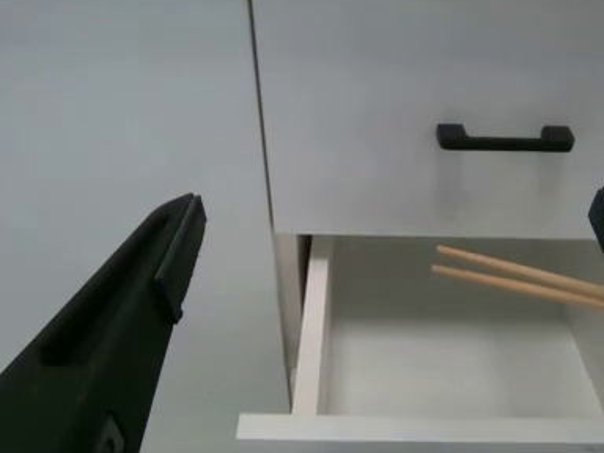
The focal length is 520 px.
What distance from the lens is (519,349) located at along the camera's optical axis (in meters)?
0.55

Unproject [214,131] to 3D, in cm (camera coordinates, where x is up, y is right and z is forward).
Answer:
(7.1, -6.4, 40.1)

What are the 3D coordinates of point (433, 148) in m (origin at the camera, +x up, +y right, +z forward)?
(0.060, 0.102, 0.395)

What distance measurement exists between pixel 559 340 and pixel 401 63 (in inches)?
15.10

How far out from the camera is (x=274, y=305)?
0.50 meters

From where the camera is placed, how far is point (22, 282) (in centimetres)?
51.6

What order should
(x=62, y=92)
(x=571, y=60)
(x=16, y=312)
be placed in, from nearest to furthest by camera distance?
(x=571, y=60) → (x=62, y=92) → (x=16, y=312)

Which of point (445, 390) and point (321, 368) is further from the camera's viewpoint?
point (445, 390)

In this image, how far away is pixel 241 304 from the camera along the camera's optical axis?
1.657 feet

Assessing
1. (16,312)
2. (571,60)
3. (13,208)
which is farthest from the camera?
(16,312)

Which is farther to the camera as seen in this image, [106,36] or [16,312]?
[16,312]

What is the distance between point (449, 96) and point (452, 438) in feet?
0.77

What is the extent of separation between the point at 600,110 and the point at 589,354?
0.28 metres

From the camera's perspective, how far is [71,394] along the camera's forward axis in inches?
3.05

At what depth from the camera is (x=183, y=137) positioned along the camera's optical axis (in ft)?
1.34

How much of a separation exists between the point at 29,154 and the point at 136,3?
0.519ft

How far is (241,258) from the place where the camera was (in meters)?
0.47

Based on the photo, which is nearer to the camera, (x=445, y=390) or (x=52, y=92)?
(x=52, y=92)

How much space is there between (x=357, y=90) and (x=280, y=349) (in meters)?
0.29

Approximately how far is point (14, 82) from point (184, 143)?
0.395 feet

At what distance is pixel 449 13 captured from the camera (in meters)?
0.33

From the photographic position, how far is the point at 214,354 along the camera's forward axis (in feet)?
1.80

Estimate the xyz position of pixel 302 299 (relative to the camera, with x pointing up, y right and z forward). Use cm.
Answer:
(-7.4, 0.1, 51.9)
